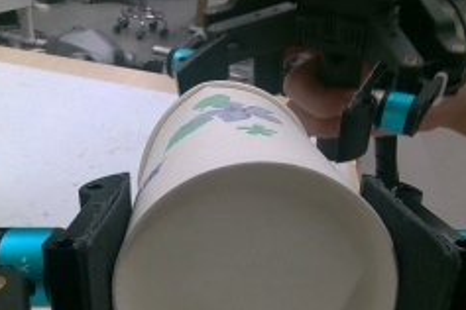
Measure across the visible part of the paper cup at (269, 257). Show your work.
Actual span ≈ 5.1 cm
Endpoints: (130, 224), (394, 288)
Span in pixels = √((394 − 130)² + (288 − 224)²) = 272 px
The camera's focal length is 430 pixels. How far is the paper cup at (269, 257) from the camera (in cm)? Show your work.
Depth = focal length × actual span ÷ span in pixels = 430 × 5.1 ÷ 272 = 8.1 cm
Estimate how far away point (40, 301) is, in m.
0.080
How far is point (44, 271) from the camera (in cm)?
7.6
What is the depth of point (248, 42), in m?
0.216
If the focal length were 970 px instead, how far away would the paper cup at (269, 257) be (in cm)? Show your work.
Depth = focal length × actual span ÷ span in pixels = 970 × 5.1 ÷ 272 = 18.2 cm
